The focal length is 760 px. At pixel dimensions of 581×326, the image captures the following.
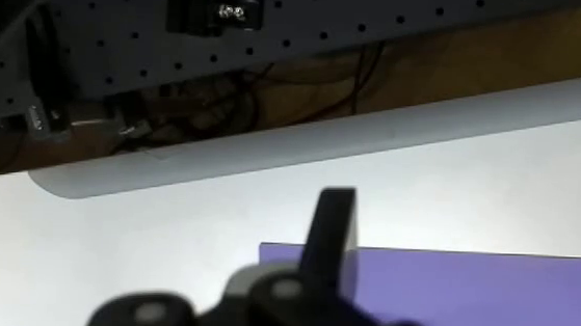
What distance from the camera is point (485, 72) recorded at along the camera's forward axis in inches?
44.35

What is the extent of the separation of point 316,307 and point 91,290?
0.715 meters

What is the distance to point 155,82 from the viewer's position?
2.372 feet

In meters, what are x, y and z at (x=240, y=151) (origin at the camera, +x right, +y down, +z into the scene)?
(-0.044, -0.011, 0.725)

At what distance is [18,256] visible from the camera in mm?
814

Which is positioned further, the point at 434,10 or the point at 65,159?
the point at 65,159

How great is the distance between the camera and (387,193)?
674 mm

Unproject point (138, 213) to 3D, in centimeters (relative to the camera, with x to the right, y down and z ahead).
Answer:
(-14.0, 4.7, 76.2)

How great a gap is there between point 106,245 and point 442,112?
0.351 m

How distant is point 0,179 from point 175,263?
0.636 ft

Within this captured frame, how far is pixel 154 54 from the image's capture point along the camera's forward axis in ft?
2.355

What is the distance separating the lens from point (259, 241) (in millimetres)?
726

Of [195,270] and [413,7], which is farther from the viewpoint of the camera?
[195,270]

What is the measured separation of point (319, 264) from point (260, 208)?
59.4 cm

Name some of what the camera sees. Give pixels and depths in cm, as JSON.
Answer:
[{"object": "purple sheet", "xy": [502, 306], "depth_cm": 65.8}]

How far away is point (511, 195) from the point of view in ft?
2.094

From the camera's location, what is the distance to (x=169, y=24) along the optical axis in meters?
0.689

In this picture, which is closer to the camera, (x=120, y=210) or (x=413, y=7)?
(x=413, y=7)
